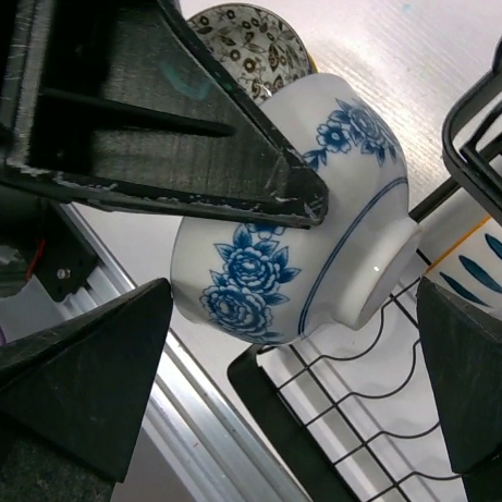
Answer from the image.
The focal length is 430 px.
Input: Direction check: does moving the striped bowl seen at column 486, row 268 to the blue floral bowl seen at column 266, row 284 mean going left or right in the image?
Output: left
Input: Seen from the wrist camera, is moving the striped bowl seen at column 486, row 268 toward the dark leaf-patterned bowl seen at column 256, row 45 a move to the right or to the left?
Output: left
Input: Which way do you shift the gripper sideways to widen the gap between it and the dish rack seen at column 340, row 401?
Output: left
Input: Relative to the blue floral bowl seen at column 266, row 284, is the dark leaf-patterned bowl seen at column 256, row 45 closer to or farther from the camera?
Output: farther
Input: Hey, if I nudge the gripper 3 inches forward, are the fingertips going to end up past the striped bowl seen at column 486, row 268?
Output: Yep.
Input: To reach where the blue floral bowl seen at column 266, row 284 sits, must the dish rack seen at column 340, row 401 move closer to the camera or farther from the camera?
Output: closer
